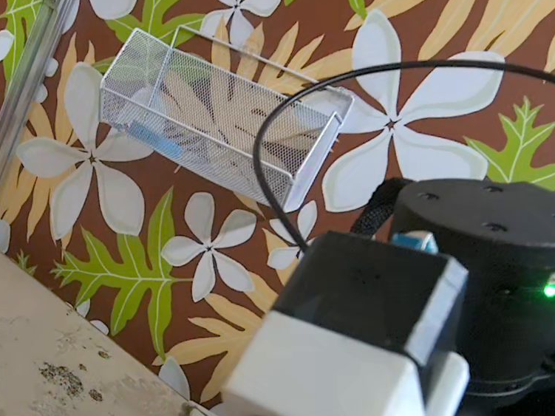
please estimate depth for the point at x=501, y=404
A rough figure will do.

195 millimetres.

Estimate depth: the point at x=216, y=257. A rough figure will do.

728 millimetres.

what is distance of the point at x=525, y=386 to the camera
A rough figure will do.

193 millimetres.

